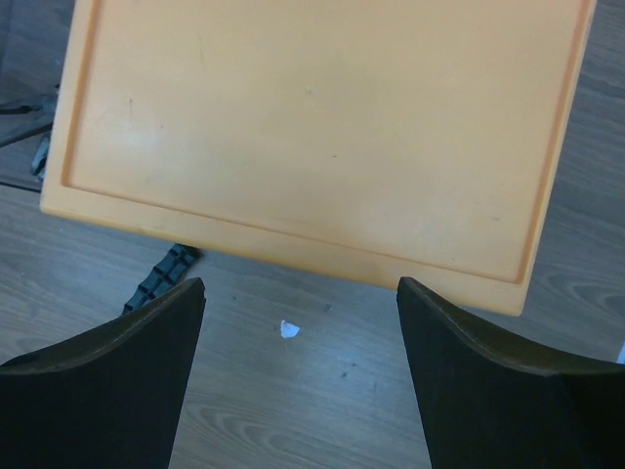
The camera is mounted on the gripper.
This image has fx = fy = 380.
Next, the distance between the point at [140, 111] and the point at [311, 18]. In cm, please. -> Looks like 9.1 cm.
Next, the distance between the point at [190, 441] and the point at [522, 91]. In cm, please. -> Looks like 35.7 cm.
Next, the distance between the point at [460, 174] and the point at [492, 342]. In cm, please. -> Looks like 10.9 cm.
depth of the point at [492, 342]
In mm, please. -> The depth is 84 mm.
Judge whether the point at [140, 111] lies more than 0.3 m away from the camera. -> no
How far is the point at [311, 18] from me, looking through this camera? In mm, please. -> It's about 174 mm away.
